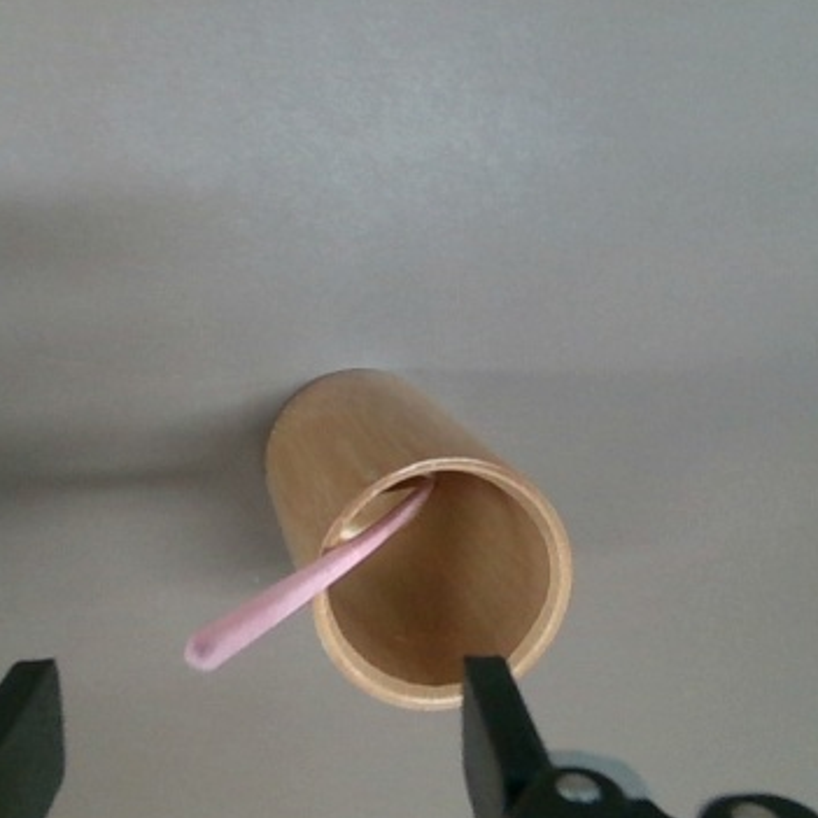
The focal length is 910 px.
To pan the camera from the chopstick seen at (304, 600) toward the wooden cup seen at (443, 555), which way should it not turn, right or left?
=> left
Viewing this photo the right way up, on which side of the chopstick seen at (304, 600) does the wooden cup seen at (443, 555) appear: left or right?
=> right
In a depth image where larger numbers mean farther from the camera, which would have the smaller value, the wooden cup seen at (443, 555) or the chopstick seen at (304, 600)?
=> the chopstick
